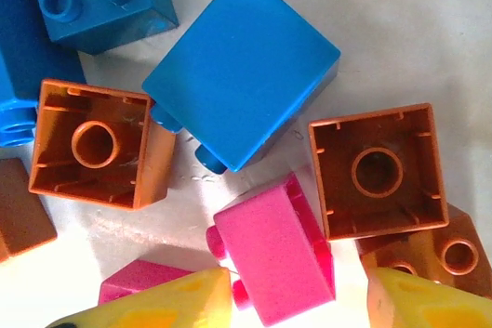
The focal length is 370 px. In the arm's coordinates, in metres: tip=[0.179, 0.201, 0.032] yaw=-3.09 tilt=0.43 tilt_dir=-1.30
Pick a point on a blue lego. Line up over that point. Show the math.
Blue lego: at (251, 62)
Spot straight below the gripper: (300, 286)
Error right in the picture ≈ -0.011 m
Error up in the picture ≈ 0.056 m
Picture right, in the arm's axes = (cos(yaw), sin(yaw)) = (cos(-3.09), sin(-3.09)) = (-0.999, -0.052)
Picture up, in the arm's axes = (-sin(yaw), cos(yaw)) = (0.052, -0.999)
Move = error right · picture right + error up · picture up = -0.011 · (-0.999, -0.052) + 0.056 · (0.052, -0.999) = (0.014, -0.055) m
New position = tip + move = (0.179, 0.201) + (0.014, -0.055) = (0.193, 0.146) m
Distance to move = √(0.014² + (-0.055)²) = 0.057 m
Lined up to begin with (within 0.02 m)? 0.057 ≥ 0.02, so no
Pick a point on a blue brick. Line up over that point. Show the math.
Blue brick: at (32, 59)
Spot straight below the gripper: (300, 286)
Error right in the picture ≈ -0.074 m
Error up in the picture ≈ 0.059 m
Picture right, in the arm's axes = (cos(yaw), sin(yaw)) = (cos(-3.09), sin(-3.09)) = (-0.999, -0.052)
Picture up, in the arm's axes = (-sin(yaw), cos(yaw)) = (0.052, -0.999)
Move = error right · picture right + error up · picture up = -0.074 · (-0.999, -0.052) + 0.059 · (0.052, -0.999) = (0.077, -0.055) m
New position = tip + move = (0.179, 0.201) + (0.077, -0.055) = (0.256, 0.146) m
Distance to move = √(0.077² + (-0.055)²) = 0.095 m
Lined up to begin with (within 0.02 m)? 0.095 ≥ 0.02, so no
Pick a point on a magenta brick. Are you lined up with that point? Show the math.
Magenta brick: at (272, 237)
Spot straight below the gripper: (300, 286)
Error right in the picture ≈ -0.006 m
Error up in the picture ≈ 0.013 m
Picture right, in the arm's axes = (cos(yaw), sin(yaw)) = (cos(-3.09), sin(-3.09)) = (-0.999, -0.052)
Picture up, in the arm's axes = (-sin(yaw), cos(yaw)) = (0.052, -0.999)
Move = error right · picture right + error up · picture up = -0.006 · (-0.999, -0.052) + 0.013 · (0.052, -0.999) = (0.007, -0.013) m
New position = tip + move = (0.179, 0.201) + (0.007, -0.013) = (0.186, 0.188) m
Distance to move = √(0.007² + (-0.013)²) = 0.015 m
Lined up (within 0.02 m)? 0.015 < 0.02, so yes
